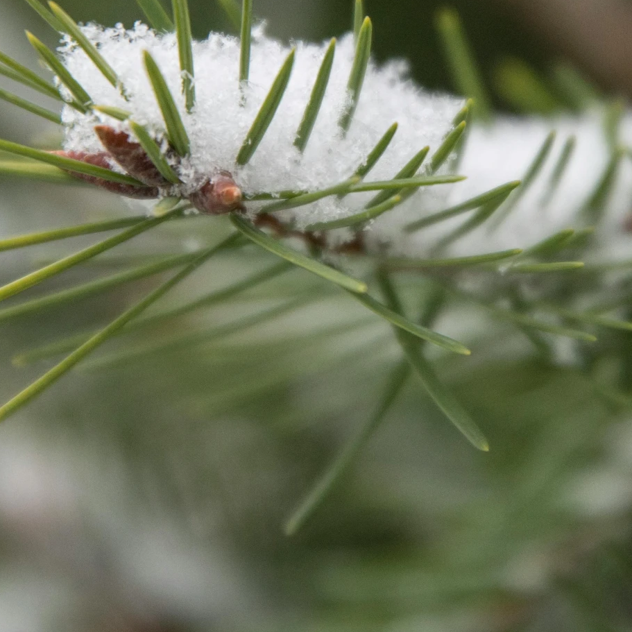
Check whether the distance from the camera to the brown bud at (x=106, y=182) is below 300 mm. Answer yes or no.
yes
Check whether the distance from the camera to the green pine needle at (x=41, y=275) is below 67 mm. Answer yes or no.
no
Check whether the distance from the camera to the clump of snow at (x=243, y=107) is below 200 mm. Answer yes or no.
yes
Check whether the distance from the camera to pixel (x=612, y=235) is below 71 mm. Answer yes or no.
no
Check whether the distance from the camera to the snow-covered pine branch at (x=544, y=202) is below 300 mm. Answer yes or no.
yes
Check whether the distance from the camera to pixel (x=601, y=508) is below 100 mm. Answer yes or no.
no
